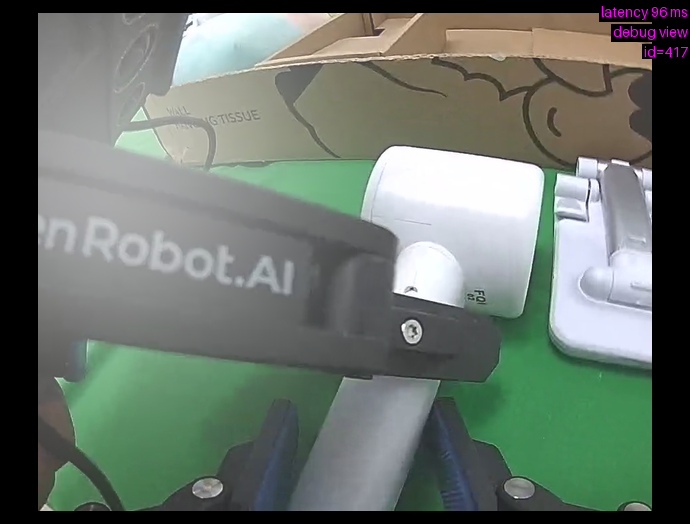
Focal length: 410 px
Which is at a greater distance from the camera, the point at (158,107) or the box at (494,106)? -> The point at (158,107).
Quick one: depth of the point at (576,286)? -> Around 12.5cm.
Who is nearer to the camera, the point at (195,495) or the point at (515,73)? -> The point at (195,495).
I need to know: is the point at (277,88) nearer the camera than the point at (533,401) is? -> No.
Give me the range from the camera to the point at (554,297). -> Around 12.6cm.
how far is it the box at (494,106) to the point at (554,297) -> Around 8.5cm.
